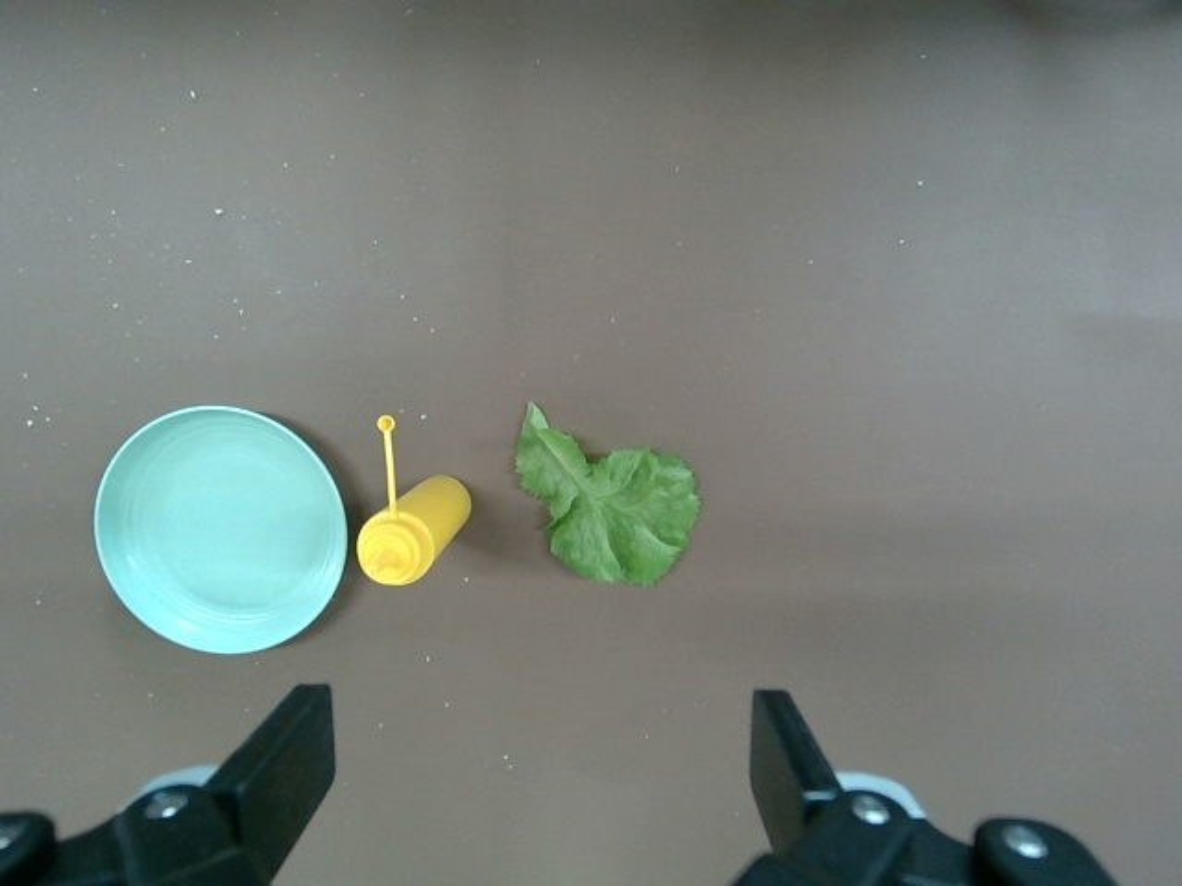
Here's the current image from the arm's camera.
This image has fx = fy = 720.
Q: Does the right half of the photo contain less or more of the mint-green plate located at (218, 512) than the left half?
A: Less
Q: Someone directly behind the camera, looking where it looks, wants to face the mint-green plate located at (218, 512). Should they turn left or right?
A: Left
